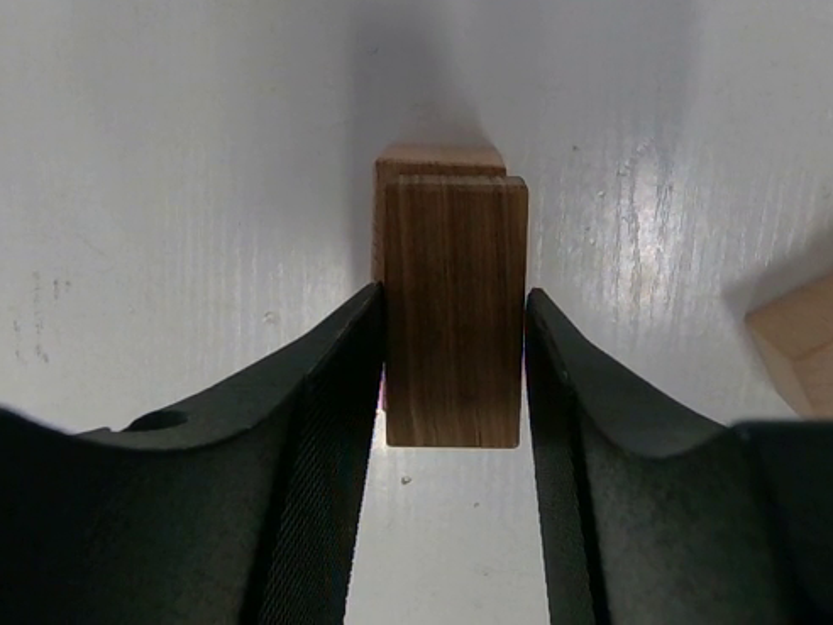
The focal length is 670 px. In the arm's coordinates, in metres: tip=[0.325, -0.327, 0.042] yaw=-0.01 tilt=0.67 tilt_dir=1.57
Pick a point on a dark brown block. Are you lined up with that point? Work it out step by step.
Dark brown block: pixel (456, 237)
Spot straight below the gripper: (452, 301)
Error right in the image ≈ 0.001 m
Error up in the image ≈ 0.017 m
Image right, in the arm's axes = (cos(yaw), sin(yaw)) = (cos(-0.01), sin(-0.01)) = (1.000, -0.010)
Image up, in the arm's axes = (-sin(yaw), cos(yaw)) = (0.010, 1.000)
Move = error right × image right + error up × image up = 0.001 × (1.000, -0.010) + 0.017 × (0.010, 1.000) = (0.001, 0.017) m
Target = tip + move = (0.325, -0.327) + (0.001, 0.017) = (0.326, -0.310) m
Distance to move = √(0.001² + 0.017²) = 0.017 m
Lined up (within 0.02 m)? 0.017 < 0.02, so yes
